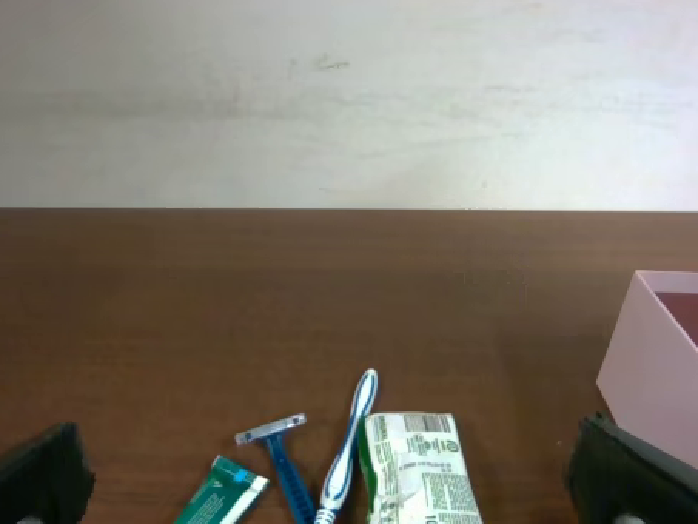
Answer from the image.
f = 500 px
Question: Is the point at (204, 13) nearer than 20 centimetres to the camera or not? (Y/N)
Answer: N

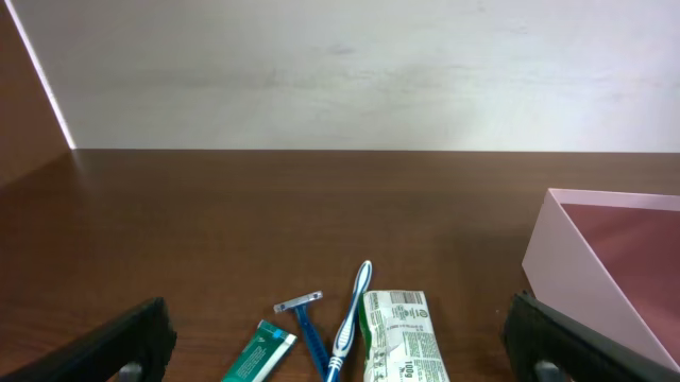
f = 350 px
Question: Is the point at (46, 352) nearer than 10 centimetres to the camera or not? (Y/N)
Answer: N

